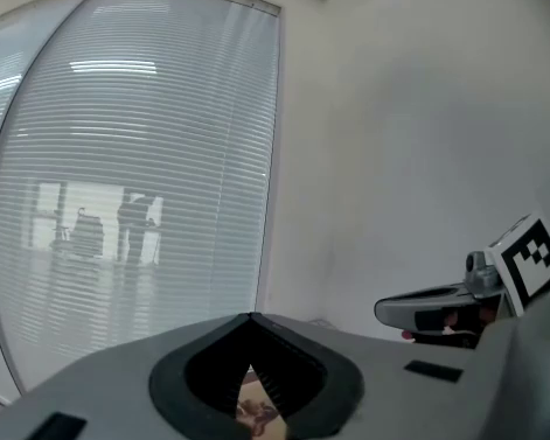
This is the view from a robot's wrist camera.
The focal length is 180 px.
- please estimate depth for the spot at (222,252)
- 50.5 cm
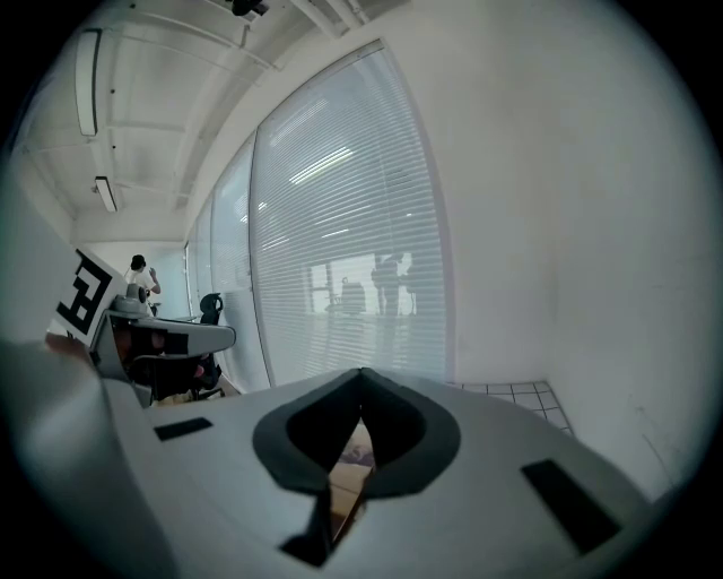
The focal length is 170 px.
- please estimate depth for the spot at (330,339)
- 66.9 cm
